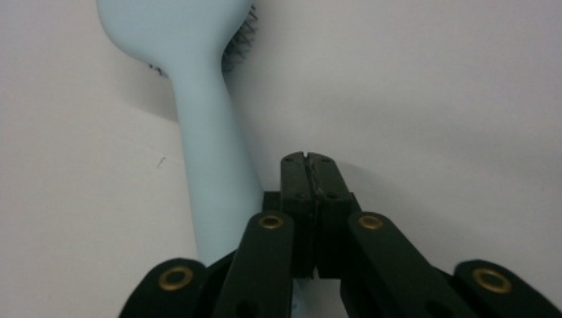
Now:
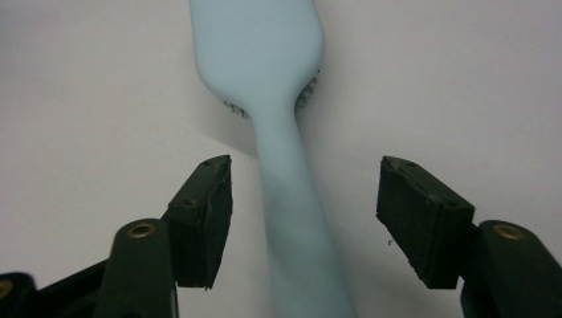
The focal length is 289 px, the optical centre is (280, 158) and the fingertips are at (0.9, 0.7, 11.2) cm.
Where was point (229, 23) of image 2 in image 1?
out of view
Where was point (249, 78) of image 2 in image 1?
[163, 30]
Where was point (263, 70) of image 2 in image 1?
[178, 19]
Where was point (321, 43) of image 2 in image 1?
out of view
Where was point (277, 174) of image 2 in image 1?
[198, 134]
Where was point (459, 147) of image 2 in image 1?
[416, 94]
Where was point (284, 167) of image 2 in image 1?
[206, 127]
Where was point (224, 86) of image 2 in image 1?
[135, 42]
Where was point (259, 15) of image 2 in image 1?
out of view
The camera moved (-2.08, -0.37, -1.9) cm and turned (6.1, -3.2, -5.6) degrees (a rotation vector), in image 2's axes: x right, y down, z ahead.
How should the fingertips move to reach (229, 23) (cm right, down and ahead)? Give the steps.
In image 1: out of view, so can't triangulate
Depth by eye: about 15.2 cm
Right of the camera = (x - centre x) * depth / focal length = (229 - 280) * 15.2 / 289 = -2.7 cm
Down from the camera = (y - centre y) * depth / focal length = (23 - 158) * 15.2 / 289 = -7.1 cm
From the fingertips = (right, down, depth) - fingertips = (-2.7, -7.1, 15.2) - (0.9, 0.7, 11.2) = (-3.6, -7.8, 4.0) cm
Would the fingertips close on that exact spot? no
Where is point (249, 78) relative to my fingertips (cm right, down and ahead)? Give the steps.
In image 1: (163, 30)
Lens distortion: small
Corrected for the turn = (163, 30) rotated by (-6.1, 3.2, 5.6) degrees = (196, 58)
Parallax in x = 196 - 249 = -53 px
Pixels from centre = 196 - 280 = -84 px
Depth = (focal length * move right - pixels from centre * move ahead) / parallax = (289 * (-2.08) - (-84) * (-1.9)) / (-53) = (-601.12 - 159.6) / (-53) = -760.72 / (-53) = 14.4 cm
Right of the camera = (x - centre x) * depth / focal length = (249 - 280) * 14.4 / 289 = -1.5 cm
Down from the camera = (y - centre y) * depth / focal length = (78 - 158) * 14.4 / 289 = -4.0 cm
From the fingertips = (right, down, depth) - fingertips = (-1.5, -4.0, 14.4) - (0.9, 0.7, 11.2) = (-2.4, -4.7, 3.2) cm
Would the fingertips close on that exact spot? no
